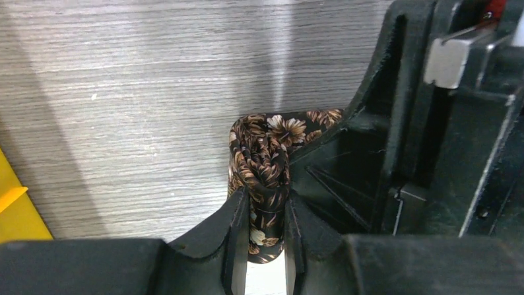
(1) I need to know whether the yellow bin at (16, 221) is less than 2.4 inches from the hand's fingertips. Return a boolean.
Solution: false
